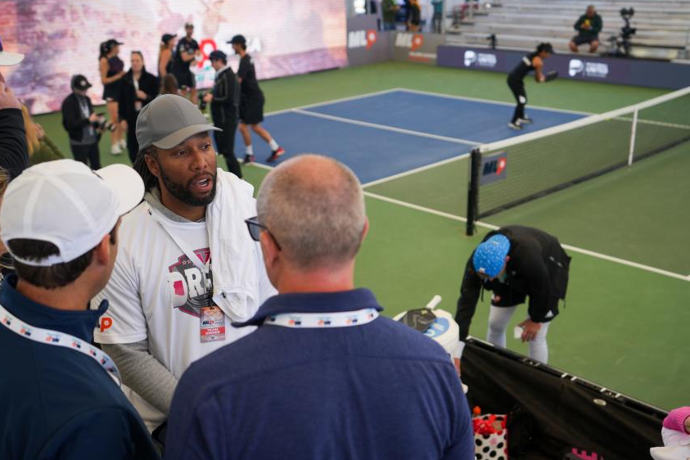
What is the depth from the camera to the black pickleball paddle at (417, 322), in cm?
506.6
